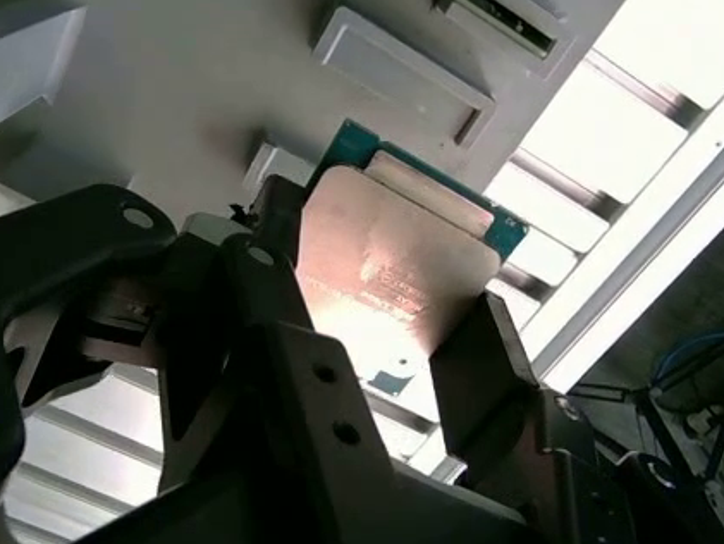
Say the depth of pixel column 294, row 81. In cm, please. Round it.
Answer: 22 cm
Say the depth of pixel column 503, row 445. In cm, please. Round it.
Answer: 12 cm
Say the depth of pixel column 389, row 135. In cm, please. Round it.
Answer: 23 cm
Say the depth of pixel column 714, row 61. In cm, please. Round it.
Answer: 23 cm
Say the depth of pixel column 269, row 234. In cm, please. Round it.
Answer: 12 cm
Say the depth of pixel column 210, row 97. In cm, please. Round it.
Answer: 22 cm
